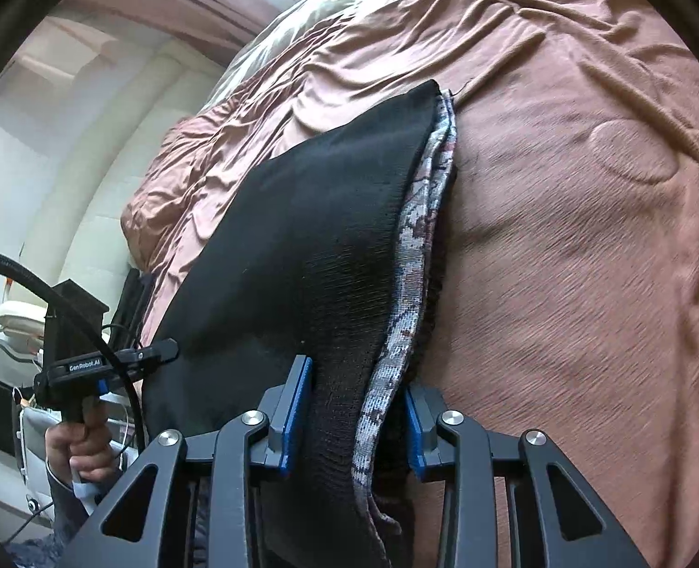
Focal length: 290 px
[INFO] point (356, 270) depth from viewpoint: 12.0 cm
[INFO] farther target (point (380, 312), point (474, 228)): Point (474, 228)
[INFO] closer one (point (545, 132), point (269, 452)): Point (269, 452)
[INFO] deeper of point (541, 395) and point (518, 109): Point (518, 109)
